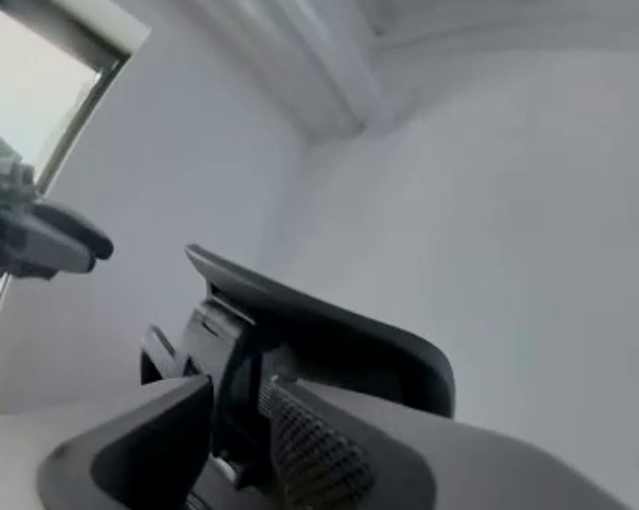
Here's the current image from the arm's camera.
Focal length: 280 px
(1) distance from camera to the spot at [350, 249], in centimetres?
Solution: That's 126.7 cm.
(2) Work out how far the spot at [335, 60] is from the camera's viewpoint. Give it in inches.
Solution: Looks like 41.9 in.
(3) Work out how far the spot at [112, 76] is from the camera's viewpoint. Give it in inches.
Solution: Maybe 34.5 in.
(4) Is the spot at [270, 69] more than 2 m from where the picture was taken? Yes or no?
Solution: No.
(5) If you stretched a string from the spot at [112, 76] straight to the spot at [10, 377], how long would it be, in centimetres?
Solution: approx 131.3 cm
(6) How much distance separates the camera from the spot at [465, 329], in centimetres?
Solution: I'd estimate 94.2 cm.
